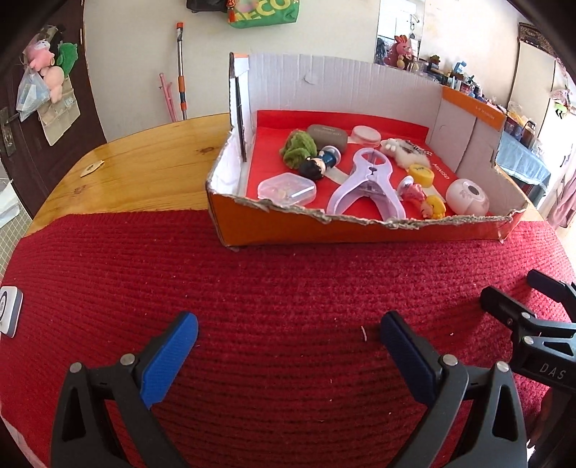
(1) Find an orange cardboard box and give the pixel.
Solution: (360, 230)
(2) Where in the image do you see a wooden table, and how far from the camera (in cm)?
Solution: (143, 169), 23 cm
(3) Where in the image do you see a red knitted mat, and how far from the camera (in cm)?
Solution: (270, 306), 12 cm
